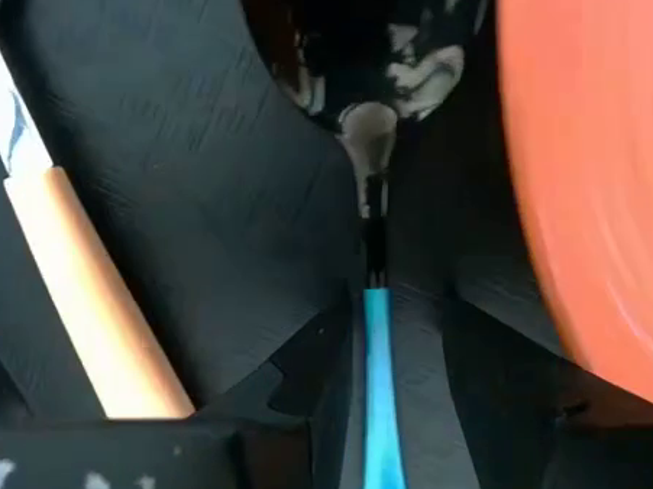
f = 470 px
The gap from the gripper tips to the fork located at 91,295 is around 7 cm.
